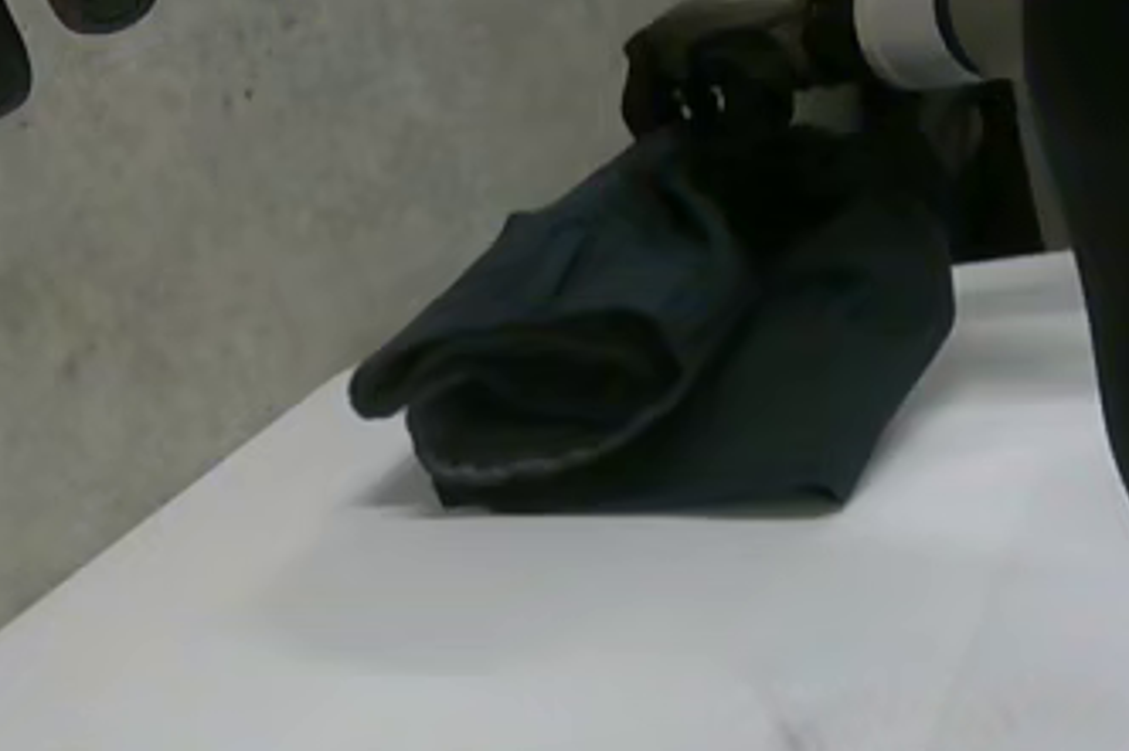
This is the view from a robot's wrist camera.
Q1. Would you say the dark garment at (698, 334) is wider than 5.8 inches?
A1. yes

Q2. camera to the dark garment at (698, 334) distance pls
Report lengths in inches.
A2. 23.2 inches

